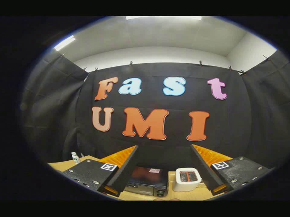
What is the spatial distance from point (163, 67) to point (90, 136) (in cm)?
118.9

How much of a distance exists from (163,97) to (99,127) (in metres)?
0.740

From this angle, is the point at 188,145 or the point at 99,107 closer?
the point at 188,145

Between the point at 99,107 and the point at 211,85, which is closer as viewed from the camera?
the point at 211,85

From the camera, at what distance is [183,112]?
751mm

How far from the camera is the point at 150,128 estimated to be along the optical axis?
80.1 centimetres

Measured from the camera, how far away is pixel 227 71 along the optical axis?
724mm

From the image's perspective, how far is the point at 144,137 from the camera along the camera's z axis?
802mm

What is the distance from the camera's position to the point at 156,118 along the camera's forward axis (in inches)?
31.54

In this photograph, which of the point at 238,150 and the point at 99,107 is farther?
the point at 99,107

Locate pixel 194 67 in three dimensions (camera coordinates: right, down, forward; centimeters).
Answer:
(48.1, -49.5, 83.4)

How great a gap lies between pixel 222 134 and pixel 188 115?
370 mm

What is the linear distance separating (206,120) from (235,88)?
0.526 meters

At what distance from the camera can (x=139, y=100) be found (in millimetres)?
887

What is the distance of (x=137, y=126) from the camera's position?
32.87 inches

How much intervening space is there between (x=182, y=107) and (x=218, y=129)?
384mm

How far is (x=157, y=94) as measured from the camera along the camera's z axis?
33.41 inches

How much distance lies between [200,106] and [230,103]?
0.313 meters

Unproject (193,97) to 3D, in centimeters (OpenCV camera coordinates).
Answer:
(40.2, -11.1, 75.5)

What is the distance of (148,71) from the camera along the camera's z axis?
93.6cm

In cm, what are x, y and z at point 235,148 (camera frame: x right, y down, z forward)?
(79.3, 41.8, 54.0)
